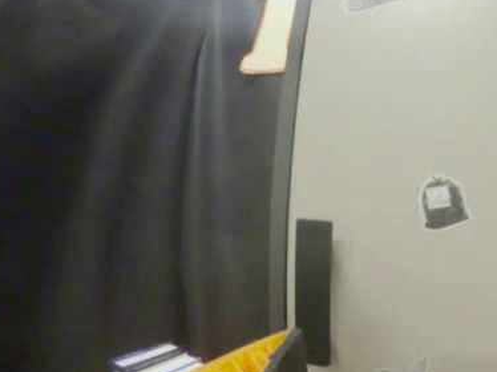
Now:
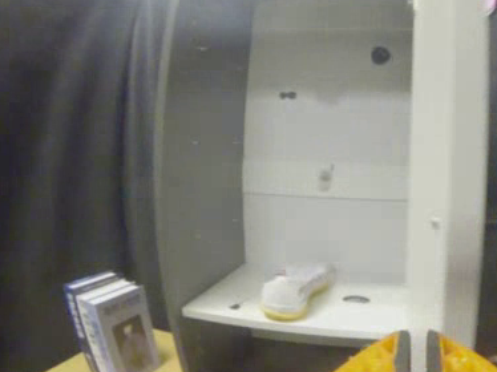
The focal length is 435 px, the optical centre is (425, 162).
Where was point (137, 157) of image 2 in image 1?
[208, 202]
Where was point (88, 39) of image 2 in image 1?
[146, 58]
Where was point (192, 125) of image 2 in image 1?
hidden
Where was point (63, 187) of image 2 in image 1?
[115, 233]
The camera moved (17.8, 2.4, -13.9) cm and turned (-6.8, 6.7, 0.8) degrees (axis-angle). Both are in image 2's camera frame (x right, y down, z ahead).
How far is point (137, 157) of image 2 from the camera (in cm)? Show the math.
Match in image 1: (208, 202)
Lens distortion: too large to triangulate
Depth by eye ≈ 101.6 cm
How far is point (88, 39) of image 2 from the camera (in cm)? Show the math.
Match in image 1: (146, 58)
Lens distortion: too large to triangulate
Depth by eye ≈ 85.3 cm
